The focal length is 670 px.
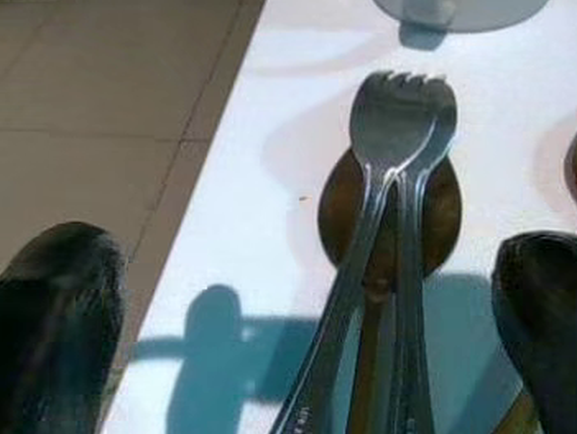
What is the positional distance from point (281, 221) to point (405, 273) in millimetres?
47

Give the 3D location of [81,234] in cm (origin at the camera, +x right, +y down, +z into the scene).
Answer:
(-3.0, 0.2, 9.5)

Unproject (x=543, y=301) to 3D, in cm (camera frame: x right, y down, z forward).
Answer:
(3.3, 1.1, 8.9)

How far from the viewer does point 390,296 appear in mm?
188

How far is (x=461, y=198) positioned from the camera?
0.21 m

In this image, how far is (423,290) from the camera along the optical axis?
0.636 feet

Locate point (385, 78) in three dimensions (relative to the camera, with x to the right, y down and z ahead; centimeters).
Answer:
(3.4, -5.0, 23.9)

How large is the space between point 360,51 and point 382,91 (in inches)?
2.19

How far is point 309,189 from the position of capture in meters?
0.23

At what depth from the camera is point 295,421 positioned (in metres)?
0.17

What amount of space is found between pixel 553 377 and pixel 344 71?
0.20 m

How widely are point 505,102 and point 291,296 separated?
0.366 ft

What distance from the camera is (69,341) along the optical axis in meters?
0.08

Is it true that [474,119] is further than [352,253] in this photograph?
Yes

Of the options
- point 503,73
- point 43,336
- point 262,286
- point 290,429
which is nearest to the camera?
point 43,336

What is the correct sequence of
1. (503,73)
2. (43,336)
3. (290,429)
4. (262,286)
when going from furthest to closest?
1. (503,73)
2. (262,286)
3. (290,429)
4. (43,336)

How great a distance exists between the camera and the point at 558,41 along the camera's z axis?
0.27 m

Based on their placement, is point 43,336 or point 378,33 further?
point 378,33

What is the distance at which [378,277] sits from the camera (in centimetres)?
19.2

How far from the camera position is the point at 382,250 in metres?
0.20

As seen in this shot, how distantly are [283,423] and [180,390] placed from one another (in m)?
0.03

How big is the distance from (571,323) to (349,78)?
0.646 ft
